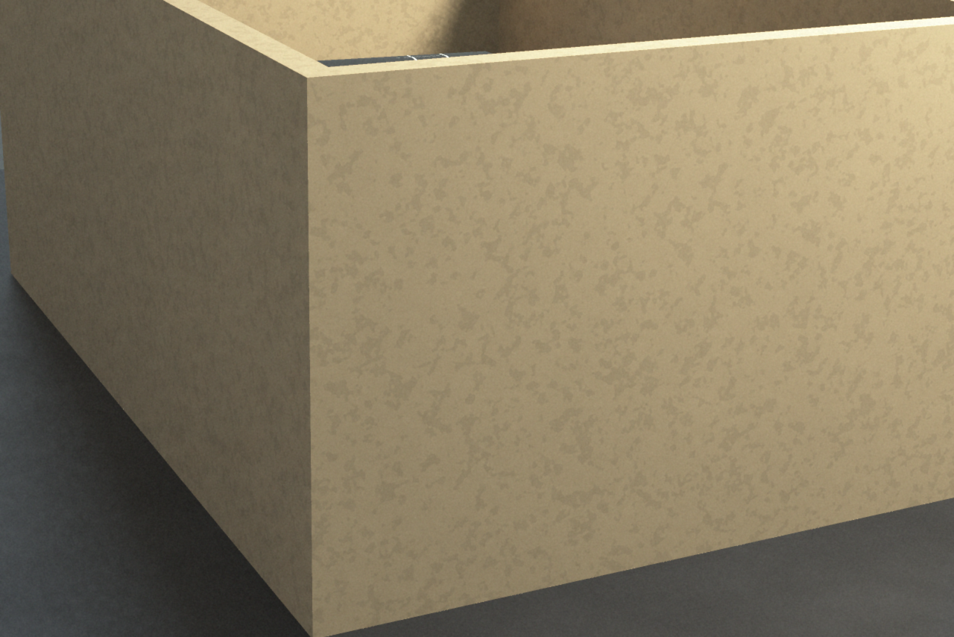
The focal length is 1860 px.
Euclidean the surface at (814, 177)–the surface at (460, 500) - 15.1 cm
the surface at (349, 123) ↔ the surface at (923, 587) distance - 24.1 cm
the surface at (349, 123) camera distance - 50.9 cm
range to the surface at (3, 223) - 95.0 cm
deeper of the surface at (818, 14) and the surface at (814, 177) - The surface at (818, 14)
the surface at (818, 14) to the surface at (890, 586) dist - 22.7 cm
depth to the surface at (890, 586) - 59.5 cm
